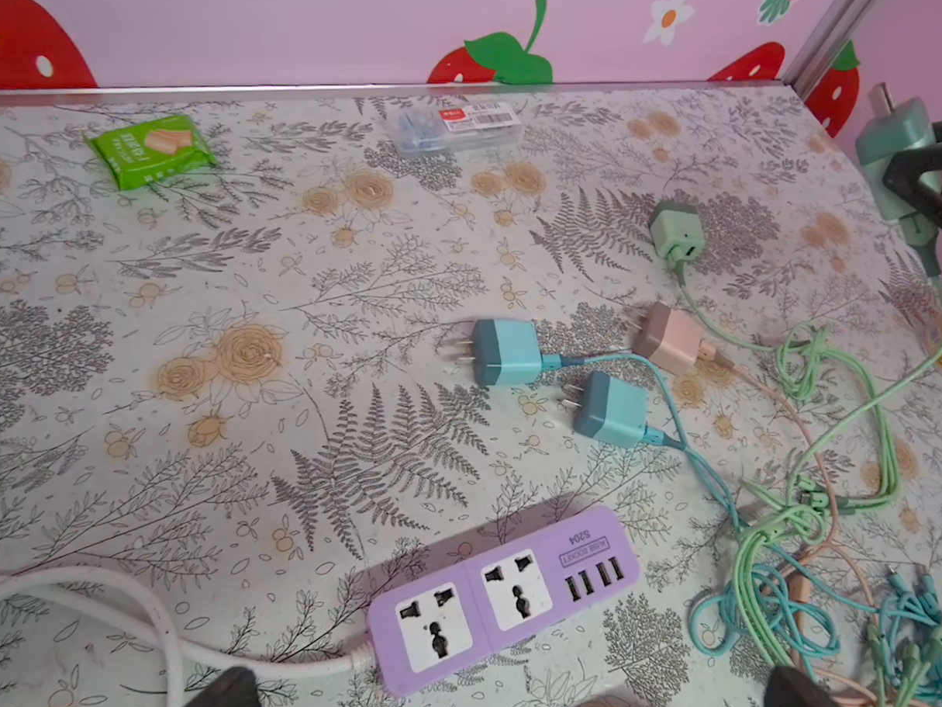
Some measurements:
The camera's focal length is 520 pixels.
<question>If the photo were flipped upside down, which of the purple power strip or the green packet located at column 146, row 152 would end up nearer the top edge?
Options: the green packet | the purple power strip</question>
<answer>the purple power strip</answer>
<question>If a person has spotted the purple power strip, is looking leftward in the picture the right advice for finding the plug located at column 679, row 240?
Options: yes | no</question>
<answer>no</answer>
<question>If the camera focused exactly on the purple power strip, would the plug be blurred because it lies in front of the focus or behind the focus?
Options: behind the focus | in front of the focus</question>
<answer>behind the focus</answer>
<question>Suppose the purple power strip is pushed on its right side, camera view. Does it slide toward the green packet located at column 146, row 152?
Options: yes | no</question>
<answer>yes</answer>
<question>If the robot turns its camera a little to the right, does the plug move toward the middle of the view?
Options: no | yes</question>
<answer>yes</answer>
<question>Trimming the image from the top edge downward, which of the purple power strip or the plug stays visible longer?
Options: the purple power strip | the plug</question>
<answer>the purple power strip</answer>
